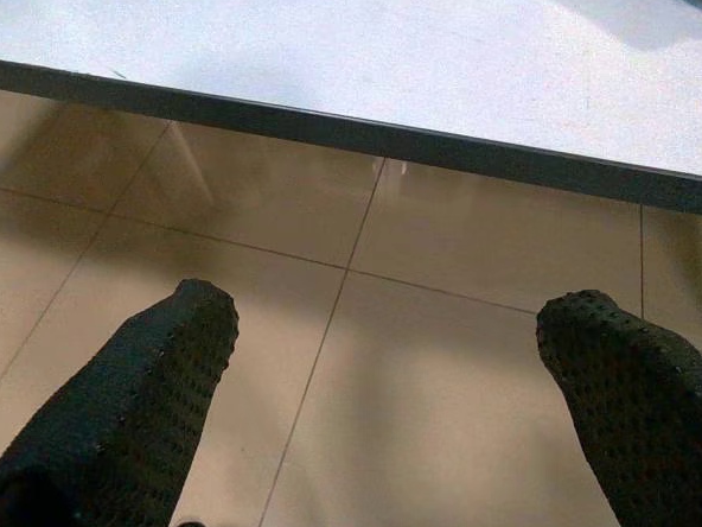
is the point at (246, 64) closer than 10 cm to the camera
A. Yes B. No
B. No
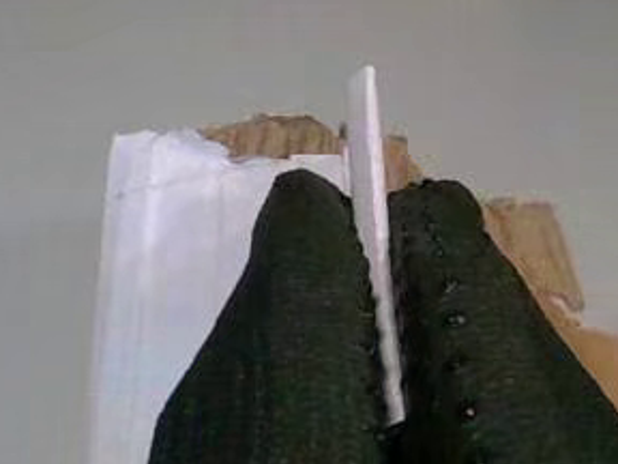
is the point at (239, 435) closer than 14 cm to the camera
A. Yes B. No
A. Yes
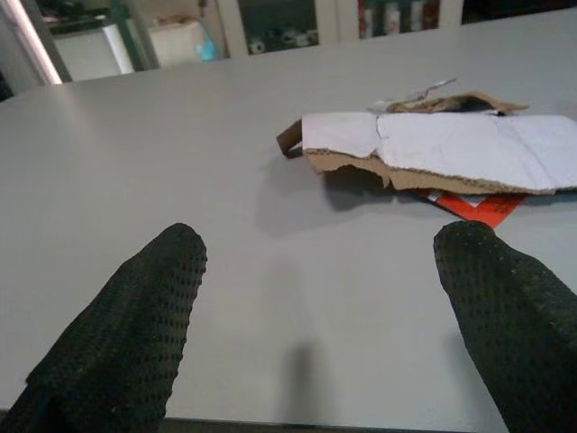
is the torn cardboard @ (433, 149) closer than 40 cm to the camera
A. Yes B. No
A. Yes
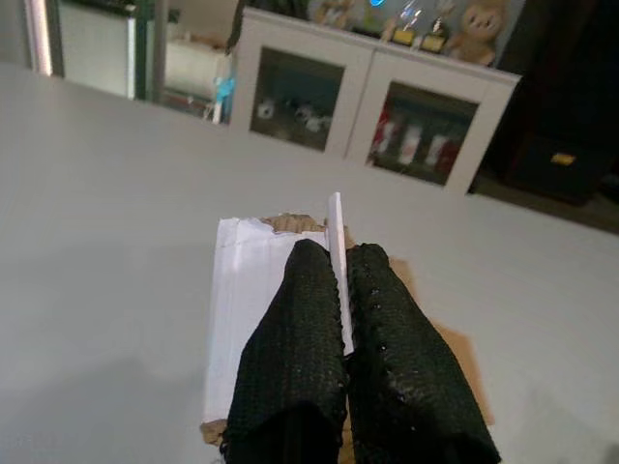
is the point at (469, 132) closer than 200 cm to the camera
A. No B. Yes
B. Yes
